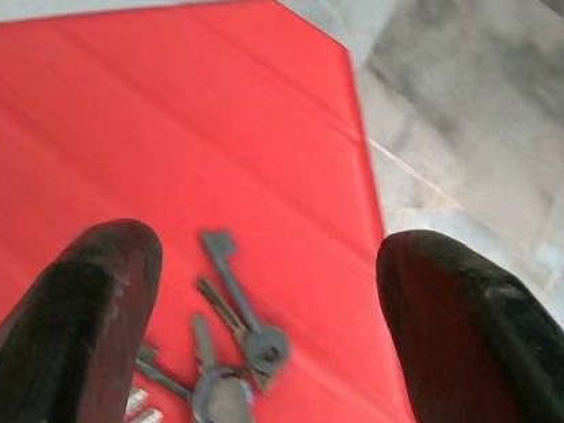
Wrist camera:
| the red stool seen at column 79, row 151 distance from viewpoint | 246mm |
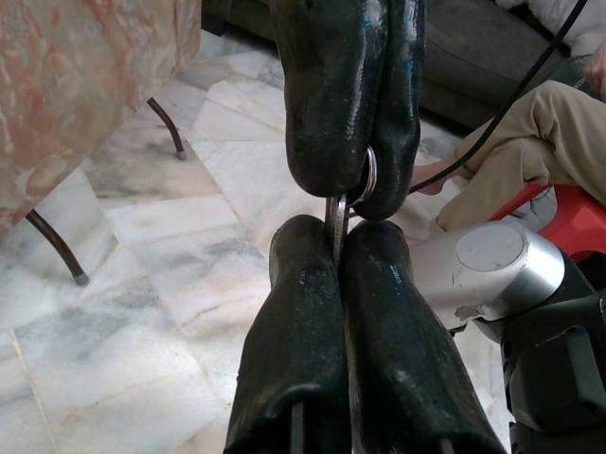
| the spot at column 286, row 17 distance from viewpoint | 80mm |
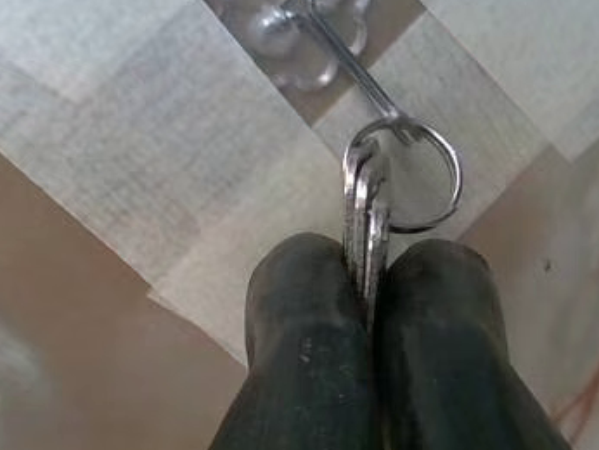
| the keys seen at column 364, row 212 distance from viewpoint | 105mm |
